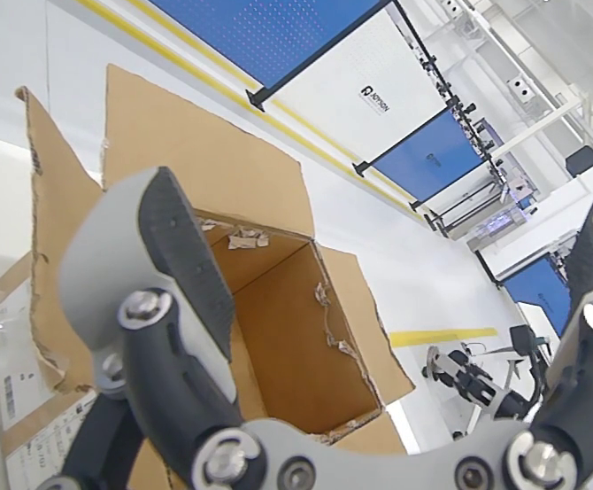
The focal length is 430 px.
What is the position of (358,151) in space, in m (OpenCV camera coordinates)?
(0.557, -0.844, 3.757)

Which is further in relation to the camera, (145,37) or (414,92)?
(414,92)

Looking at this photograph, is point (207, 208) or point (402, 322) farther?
point (402, 322)

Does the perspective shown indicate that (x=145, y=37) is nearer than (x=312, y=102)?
Yes

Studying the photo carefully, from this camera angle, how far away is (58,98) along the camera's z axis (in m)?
1.513

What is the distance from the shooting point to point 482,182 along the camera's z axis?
520.6 centimetres

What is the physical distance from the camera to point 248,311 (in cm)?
64.4

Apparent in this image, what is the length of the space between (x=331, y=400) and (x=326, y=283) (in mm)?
144

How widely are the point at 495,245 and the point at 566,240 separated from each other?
1.172 metres

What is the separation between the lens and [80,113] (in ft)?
5.143

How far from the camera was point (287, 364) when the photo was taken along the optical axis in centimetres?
59.7

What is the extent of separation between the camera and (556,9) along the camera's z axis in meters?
7.775

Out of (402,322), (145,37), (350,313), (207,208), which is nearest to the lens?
(207,208)

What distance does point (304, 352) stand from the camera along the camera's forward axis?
0.584 meters

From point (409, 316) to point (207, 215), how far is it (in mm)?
2938

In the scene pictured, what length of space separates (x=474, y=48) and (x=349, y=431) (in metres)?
10.008

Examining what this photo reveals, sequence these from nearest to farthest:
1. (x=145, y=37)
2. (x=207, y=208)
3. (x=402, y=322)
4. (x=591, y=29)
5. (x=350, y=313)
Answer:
1. (x=207, y=208)
2. (x=350, y=313)
3. (x=145, y=37)
4. (x=402, y=322)
5. (x=591, y=29)

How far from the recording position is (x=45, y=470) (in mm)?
325

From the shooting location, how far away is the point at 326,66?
276.9 cm

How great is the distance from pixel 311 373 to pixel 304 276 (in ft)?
0.403

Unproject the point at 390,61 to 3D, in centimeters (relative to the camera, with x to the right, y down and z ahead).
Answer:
(66.3, -132.4, 286.9)

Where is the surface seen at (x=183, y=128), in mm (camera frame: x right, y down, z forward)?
(-117, -122, 457)

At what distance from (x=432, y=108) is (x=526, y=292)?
4.518 m
